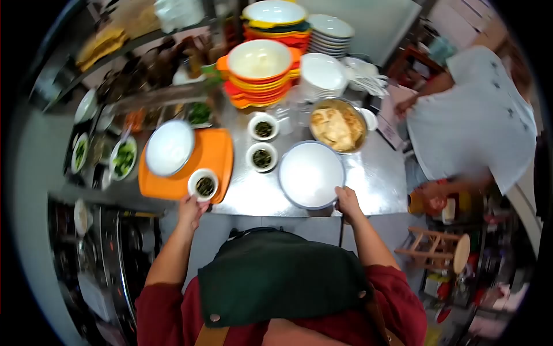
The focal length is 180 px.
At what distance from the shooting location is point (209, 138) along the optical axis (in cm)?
57.7

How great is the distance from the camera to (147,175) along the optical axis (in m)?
0.54

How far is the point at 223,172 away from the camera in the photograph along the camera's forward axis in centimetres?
55.2

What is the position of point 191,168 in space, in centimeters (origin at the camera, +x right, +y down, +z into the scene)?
(-31.2, -2.7, 57.8)

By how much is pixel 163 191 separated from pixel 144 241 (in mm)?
684

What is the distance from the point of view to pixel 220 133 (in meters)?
0.57

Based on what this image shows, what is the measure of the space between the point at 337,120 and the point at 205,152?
0.46m

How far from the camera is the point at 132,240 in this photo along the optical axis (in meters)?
0.82

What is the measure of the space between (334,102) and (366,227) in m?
0.47

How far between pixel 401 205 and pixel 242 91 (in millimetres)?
706

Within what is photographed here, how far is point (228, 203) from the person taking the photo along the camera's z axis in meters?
1.90

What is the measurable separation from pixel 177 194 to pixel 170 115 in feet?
1.04

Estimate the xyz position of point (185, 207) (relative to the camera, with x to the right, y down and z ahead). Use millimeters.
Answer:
(-258, 88, 438)

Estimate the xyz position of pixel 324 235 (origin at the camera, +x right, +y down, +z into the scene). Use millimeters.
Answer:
(354, 464, 1298)

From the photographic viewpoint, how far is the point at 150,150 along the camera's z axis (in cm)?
48.5

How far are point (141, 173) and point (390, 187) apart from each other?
969 mm

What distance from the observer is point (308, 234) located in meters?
1.26

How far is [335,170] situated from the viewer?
0.50 meters
